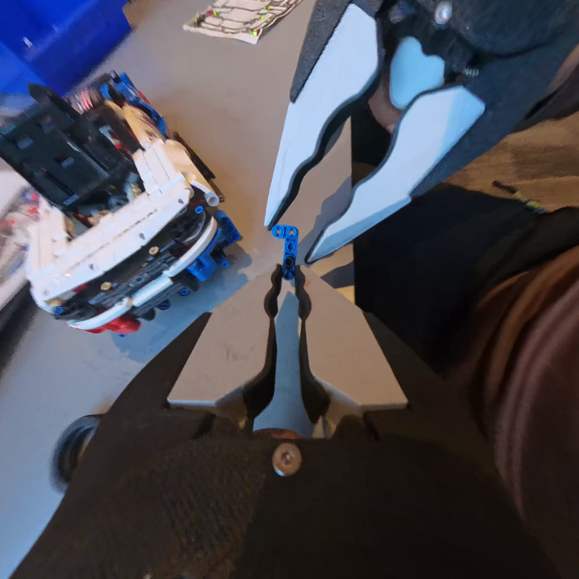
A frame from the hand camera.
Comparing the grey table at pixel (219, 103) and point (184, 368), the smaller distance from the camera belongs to point (184, 368).
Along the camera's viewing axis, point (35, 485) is 16cm out.
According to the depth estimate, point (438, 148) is 10cm from the camera.
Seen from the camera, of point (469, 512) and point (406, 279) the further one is point (406, 279).
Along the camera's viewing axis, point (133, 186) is 17cm out.
